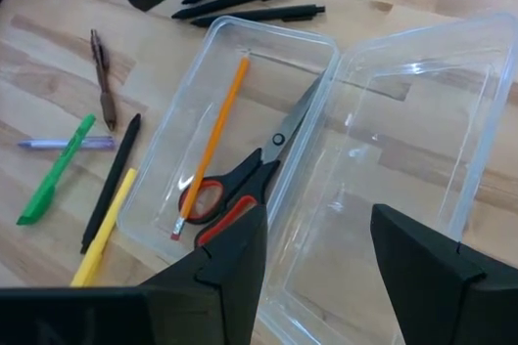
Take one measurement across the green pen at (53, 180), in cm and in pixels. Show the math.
True size: about 13.0 cm
Opposite edges: (26, 224), (93, 116)
Size in pixels = sqrt((93 - 26)^2 + (224 - 116)^2) = 127 px
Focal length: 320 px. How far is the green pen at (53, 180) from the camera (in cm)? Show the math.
Depth = focal length * true size / size in pixels = 320 * 13.0 / 127 = 32.8 cm
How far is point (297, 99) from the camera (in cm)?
28.8
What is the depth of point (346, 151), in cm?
26.5
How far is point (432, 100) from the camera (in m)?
0.257
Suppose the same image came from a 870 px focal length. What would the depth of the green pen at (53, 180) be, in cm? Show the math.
Depth = focal length * true size / size in pixels = 870 * 13.0 / 127 = 89.1 cm
